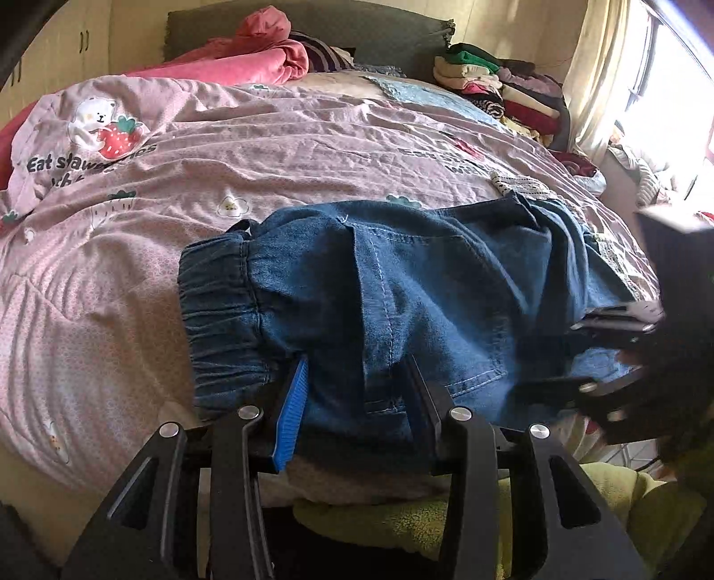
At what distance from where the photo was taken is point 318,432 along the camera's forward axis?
11.1 cm

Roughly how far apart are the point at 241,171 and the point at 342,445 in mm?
247

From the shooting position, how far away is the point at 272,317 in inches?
4.29

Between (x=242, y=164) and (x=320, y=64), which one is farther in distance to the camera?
(x=320, y=64)

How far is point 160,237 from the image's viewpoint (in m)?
0.16

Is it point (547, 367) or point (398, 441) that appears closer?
point (398, 441)

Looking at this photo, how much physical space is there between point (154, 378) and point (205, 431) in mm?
75

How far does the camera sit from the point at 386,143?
334mm

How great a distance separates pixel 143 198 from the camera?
197mm

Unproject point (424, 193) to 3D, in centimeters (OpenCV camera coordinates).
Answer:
(7.2, -10.3, 26.1)

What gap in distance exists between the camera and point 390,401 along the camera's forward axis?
0.11 meters

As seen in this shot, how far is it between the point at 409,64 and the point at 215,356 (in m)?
2.23

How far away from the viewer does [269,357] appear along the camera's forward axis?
106 millimetres

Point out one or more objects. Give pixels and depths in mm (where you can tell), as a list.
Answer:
- crumpled pink blanket [249, 53]
- pink quilt [268, 147]: 269 mm

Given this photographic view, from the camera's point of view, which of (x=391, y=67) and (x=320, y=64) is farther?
(x=391, y=67)

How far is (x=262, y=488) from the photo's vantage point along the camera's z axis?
0.11m

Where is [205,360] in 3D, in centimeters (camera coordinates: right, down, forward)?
(-6.2, 2.8, 10.0)

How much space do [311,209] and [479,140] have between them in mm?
501
